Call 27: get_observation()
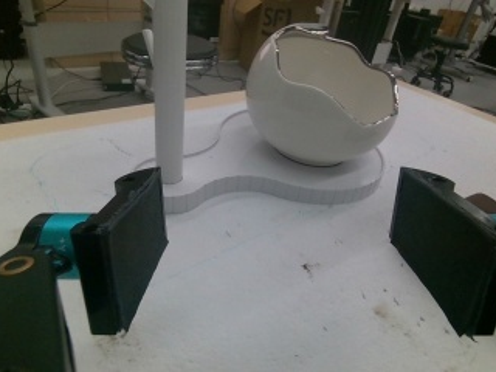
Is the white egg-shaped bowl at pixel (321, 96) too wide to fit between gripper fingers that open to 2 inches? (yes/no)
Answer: yes
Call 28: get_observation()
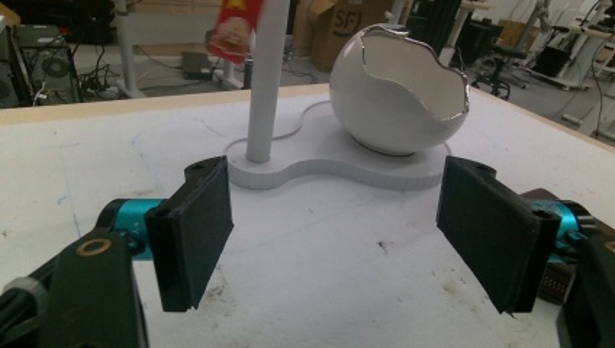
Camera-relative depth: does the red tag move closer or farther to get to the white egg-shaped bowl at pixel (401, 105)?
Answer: farther
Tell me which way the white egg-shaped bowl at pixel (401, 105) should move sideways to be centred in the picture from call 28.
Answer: left
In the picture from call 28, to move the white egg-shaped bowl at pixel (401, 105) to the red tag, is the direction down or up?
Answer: up
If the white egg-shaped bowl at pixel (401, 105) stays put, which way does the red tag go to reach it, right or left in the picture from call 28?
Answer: right
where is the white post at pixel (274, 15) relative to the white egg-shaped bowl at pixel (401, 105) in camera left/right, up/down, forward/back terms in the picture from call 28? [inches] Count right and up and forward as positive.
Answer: -3.8, +1.8, -2.1
